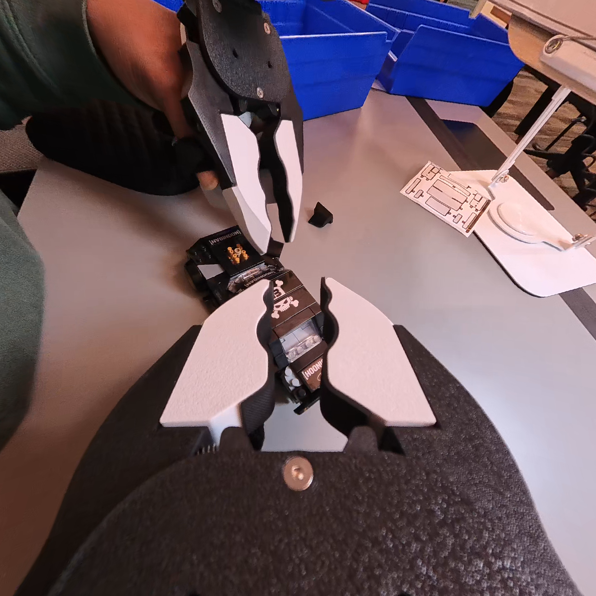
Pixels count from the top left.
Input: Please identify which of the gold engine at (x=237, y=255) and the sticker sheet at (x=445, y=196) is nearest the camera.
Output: The gold engine
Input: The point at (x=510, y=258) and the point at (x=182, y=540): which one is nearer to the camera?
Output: The point at (x=182, y=540)
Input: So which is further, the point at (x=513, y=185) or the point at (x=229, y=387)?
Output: The point at (x=513, y=185)
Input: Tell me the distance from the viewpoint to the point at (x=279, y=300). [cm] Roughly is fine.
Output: 18 centimeters
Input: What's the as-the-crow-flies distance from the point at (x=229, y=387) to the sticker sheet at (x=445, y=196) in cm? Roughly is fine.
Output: 39 centimeters
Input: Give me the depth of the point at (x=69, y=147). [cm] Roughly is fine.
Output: 25 centimeters
